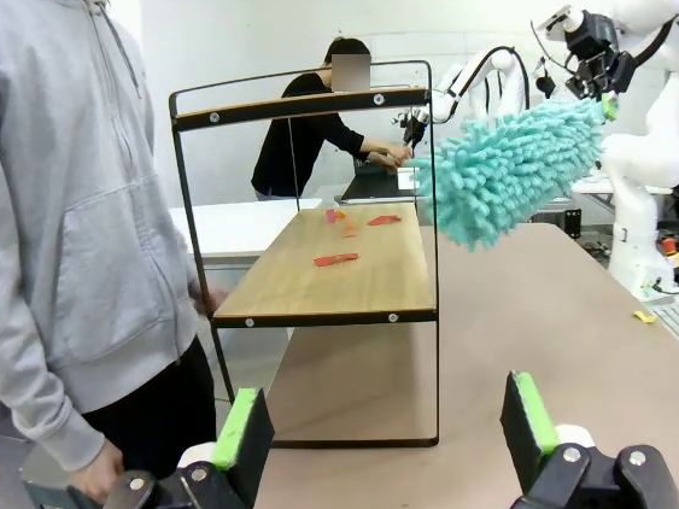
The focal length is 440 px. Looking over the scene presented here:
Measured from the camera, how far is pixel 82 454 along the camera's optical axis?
36.8 centimetres

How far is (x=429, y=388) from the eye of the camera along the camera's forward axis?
0.502 metres

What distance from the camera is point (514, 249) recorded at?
0.933m

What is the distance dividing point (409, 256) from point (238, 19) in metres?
3.301

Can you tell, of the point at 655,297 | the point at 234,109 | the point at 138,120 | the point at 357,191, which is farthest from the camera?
the point at 357,191

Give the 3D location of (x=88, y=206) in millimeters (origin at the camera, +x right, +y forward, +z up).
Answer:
(-267, 411, 51)

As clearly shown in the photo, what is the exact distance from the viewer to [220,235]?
4.090ft

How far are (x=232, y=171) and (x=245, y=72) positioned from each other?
0.957 meters

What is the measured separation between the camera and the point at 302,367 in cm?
57.6

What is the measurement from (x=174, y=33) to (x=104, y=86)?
2.058 metres

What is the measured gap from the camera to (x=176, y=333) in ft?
1.802

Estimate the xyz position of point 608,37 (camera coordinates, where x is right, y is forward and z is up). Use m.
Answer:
(0.385, 0.491, 0.314)

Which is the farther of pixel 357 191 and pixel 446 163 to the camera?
pixel 357 191

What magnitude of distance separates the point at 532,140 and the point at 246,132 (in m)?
3.098

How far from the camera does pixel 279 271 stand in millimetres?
472

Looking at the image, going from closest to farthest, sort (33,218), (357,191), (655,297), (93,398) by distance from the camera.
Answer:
(33,218), (93,398), (655,297), (357,191)

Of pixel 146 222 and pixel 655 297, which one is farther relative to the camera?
pixel 655 297

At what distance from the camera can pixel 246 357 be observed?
2.239 m

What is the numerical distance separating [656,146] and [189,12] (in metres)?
2.538

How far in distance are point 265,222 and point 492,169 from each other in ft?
3.417

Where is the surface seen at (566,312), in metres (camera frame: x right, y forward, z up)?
(0.363, 0.634, -0.093)

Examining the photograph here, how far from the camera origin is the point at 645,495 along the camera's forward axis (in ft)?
0.216
